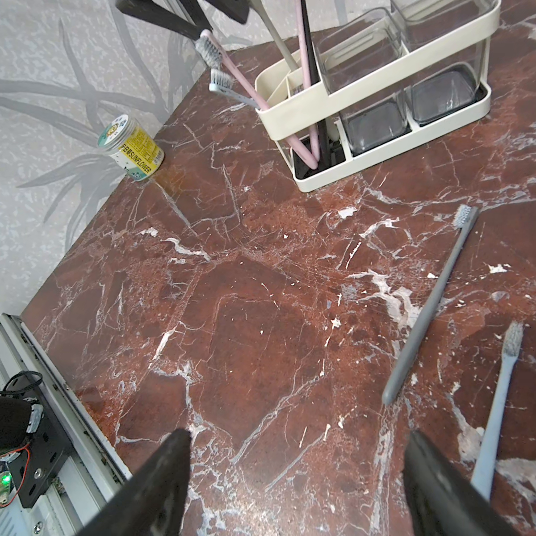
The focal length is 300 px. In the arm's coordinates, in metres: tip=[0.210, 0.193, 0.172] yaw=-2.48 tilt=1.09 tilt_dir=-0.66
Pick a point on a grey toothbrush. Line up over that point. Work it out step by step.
Grey toothbrush: pixel (466, 215)
Spot straight below the gripper: (391, 463)
Gap right in the picture ≈ 0.099 m
Gap up in the picture ≈ 0.182 m
Picture right, in the arm's axes = (cos(yaw), sin(yaw)) = (cos(-2.48), sin(-2.48)) = (-0.789, -0.614)
Picture up, in the arm's axes = (-sin(yaw), cos(yaw)) = (0.614, -0.789)
Move = gap right × picture right + gap up × picture up = 0.099 × (-0.789, -0.614) + 0.182 × (0.614, -0.789) = (0.034, -0.204) m
Target = tip + move = (0.210, 0.193) + (0.034, -0.204) = (0.244, -0.011) m
Distance to move = √(0.034² + (-0.204)²) = 0.207 m
Already lined up (within 0.02 m)? 0.207 ≥ 0.02, so no
